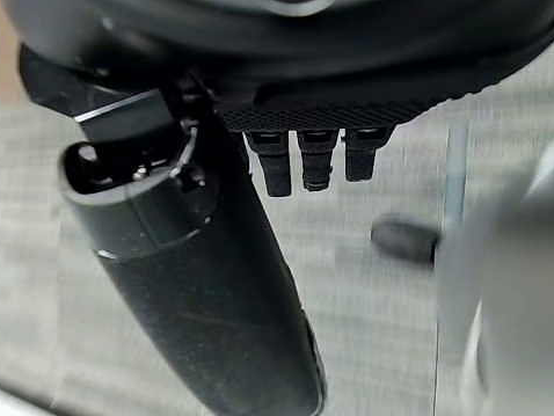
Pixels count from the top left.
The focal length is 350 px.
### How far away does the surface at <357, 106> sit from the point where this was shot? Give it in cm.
6.8 centimeters

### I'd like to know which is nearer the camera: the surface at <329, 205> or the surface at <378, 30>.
The surface at <378, 30>

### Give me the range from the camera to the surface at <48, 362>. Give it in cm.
104.4 centimeters

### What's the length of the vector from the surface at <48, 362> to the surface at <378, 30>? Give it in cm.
131.2 centimeters

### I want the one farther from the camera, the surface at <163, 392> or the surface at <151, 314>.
The surface at <163, 392>

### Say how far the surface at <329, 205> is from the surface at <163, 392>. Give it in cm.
58.1 centimeters

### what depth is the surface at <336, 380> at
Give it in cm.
63.1 centimeters

